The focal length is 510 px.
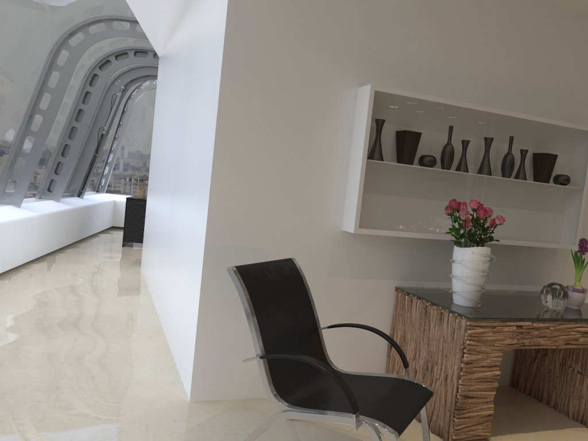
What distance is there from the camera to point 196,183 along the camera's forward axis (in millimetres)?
3437

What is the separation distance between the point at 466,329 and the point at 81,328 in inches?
121

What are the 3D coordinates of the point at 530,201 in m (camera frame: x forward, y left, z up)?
(3.65, -1.70, 0.13)

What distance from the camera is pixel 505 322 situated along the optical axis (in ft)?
9.50

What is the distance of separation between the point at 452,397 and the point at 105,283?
4332 mm

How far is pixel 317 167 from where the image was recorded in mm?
3231

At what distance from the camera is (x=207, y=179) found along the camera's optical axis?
3.09 metres

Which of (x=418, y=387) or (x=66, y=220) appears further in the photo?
(x=66, y=220)

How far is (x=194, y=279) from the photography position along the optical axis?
3232 millimetres

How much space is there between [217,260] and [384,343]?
4.38ft

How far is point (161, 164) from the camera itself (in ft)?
18.5

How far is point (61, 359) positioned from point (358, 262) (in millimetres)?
2164

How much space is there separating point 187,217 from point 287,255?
2.94 feet

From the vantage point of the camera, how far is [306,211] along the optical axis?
10.6ft

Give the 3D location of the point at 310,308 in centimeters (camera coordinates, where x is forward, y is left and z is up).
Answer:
(285, -9, -49)

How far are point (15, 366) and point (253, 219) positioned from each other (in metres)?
1.86

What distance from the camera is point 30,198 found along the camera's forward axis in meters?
7.67

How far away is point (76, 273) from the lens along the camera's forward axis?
629 cm

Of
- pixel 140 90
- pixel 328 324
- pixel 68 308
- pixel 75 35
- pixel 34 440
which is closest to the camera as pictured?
pixel 34 440

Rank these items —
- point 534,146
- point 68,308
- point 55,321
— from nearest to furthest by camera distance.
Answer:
point 534,146
point 55,321
point 68,308

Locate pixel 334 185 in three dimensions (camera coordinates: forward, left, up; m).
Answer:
(3.28, -0.26, 0.23)

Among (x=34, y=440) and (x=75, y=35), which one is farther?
(x=75, y=35)

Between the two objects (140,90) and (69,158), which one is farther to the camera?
(140,90)
